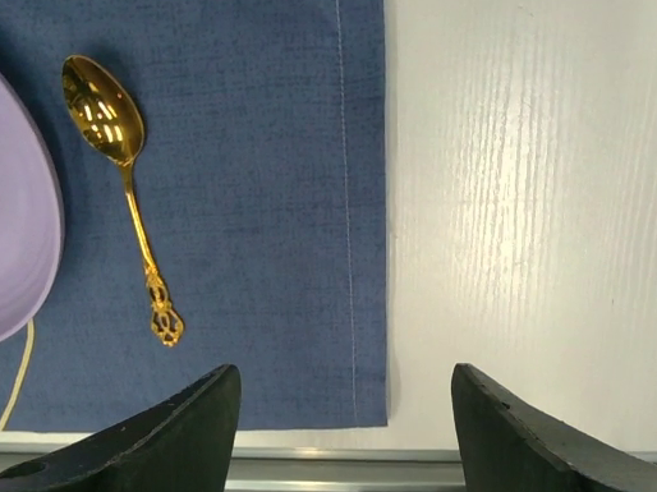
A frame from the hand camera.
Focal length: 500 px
To protect a centred gripper from the plate at pixel (5, 217), on which side should a bumper pad go, right or left? -> Left.
Moving the plate at pixel (5, 217) away from the photo's centre by pushing: which side is the pusher on, left or right? -> Right.
After a horizontal flip (left swapped with right), which half of the image would the gold spoon at pixel (102, 109) be in, right or left? -> Right.
